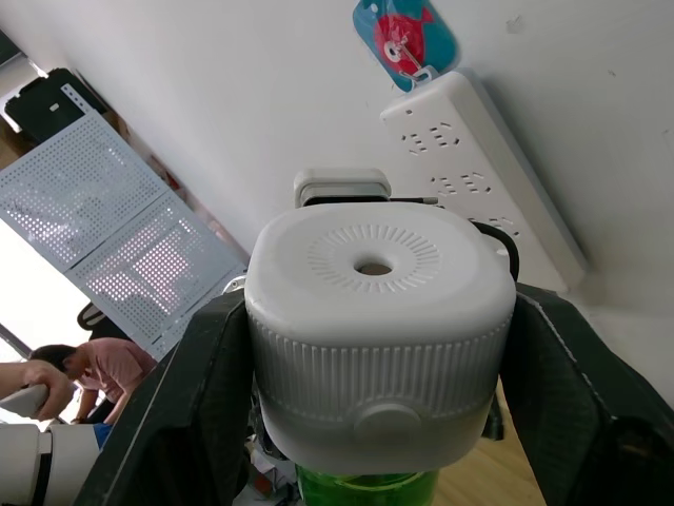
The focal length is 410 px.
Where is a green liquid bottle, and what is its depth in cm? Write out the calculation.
Location: (413, 489)
Edge pixels: (299, 485), (433, 490)
Span in the image = sqrt((433 - 299)^2 + (490 - 485)^2) = 134 px
Actual span ≈ 3.4 cm
Depth = focal length * actual span / span in the image = 410 * 3.4 / 134 = 10.4 cm
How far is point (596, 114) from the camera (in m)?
0.229
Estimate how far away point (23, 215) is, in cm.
117.3
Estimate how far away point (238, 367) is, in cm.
8.0
